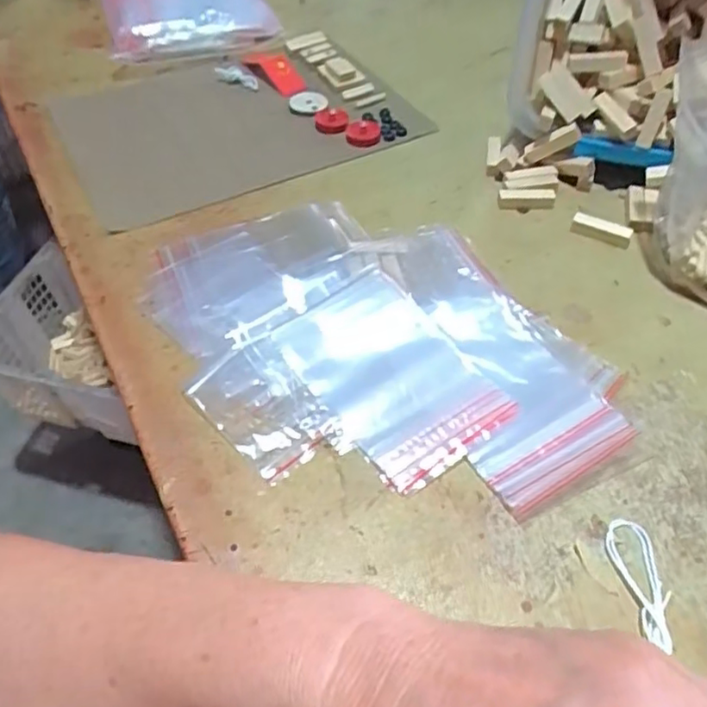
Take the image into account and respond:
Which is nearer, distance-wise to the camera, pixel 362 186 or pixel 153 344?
pixel 153 344

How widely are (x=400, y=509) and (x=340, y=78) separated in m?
0.47

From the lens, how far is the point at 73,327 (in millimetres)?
1049

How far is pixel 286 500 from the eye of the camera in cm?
31.8

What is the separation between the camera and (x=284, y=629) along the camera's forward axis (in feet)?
0.65

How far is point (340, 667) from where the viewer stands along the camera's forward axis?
0.595 feet

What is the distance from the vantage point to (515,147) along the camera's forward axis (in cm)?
50.2

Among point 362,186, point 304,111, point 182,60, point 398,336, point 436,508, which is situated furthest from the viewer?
point 182,60

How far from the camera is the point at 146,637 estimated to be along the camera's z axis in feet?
0.73

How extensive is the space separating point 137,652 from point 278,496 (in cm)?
11.0

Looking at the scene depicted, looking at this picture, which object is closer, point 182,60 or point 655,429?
point 655,429

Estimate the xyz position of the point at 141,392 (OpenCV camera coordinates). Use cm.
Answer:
(-12.3, 2.3, 36.3)

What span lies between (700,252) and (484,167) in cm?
17.1

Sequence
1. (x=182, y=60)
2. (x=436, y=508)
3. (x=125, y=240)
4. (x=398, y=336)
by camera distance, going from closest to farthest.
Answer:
(x=436, y=508) → (x=398, y=336) → (x=125, y=240) → (x=182, y=60)

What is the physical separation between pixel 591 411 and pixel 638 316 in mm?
94

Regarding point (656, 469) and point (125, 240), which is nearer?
point (656, 469)

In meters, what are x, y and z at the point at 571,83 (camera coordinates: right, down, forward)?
(0.164, -0.204, 0.470)

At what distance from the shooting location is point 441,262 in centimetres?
41.9

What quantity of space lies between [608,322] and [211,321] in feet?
0.82

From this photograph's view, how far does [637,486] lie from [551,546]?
2.32 inches

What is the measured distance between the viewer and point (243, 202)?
0.49 m

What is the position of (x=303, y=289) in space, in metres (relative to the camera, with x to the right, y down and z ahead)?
(-0.032, -0.041, 0.400)

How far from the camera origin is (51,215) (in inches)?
18.58
